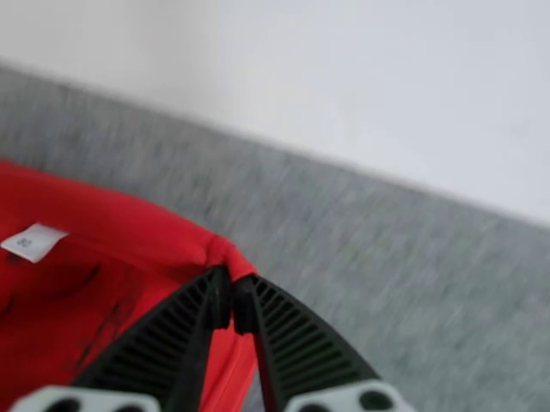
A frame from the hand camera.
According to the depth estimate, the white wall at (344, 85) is 31.5 centimeters from the camera.
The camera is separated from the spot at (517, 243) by 33.9 centimeters.
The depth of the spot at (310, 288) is 28.2 centimeters.
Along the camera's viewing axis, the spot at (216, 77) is 33.3 centimeters out.
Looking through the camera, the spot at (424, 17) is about 26.6 centimeters away.
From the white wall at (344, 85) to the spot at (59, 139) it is 23.7 centimeters.
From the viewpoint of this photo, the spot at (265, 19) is 28.7 centimeters away.
